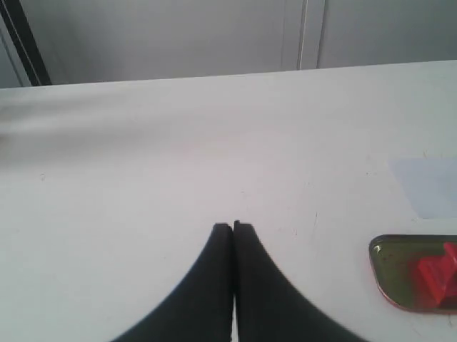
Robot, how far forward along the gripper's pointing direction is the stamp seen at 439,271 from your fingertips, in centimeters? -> 17.2 cm
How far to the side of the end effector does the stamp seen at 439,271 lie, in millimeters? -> right by 197 mm
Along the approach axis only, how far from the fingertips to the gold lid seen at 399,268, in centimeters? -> 19.1 cm
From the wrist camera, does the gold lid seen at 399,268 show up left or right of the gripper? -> right
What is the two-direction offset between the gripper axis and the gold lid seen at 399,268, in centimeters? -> right by 17.0 cm, then down by 15.8 cm
